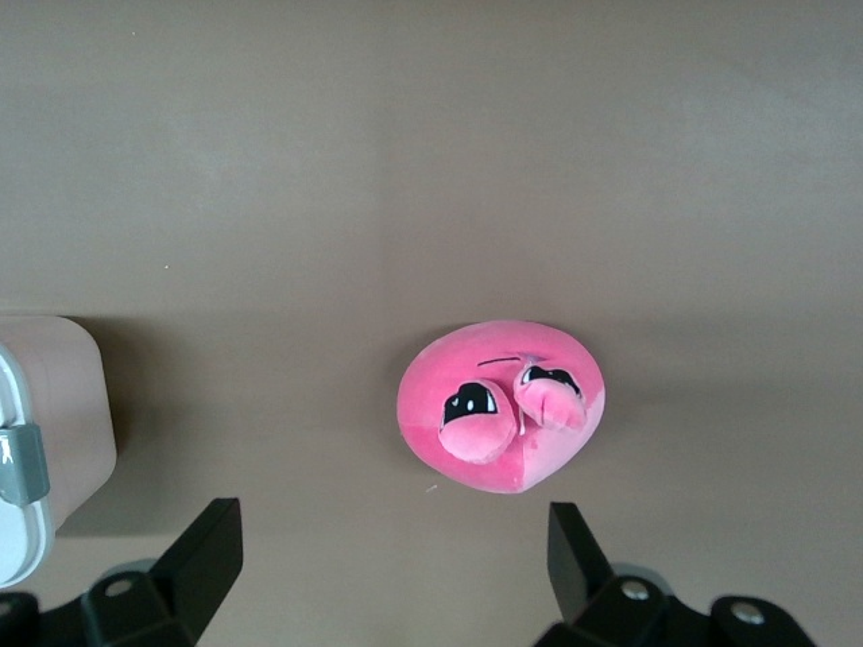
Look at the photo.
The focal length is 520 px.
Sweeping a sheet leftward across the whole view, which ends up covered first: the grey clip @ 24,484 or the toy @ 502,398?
The toy
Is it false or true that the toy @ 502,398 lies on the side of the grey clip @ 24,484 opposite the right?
False
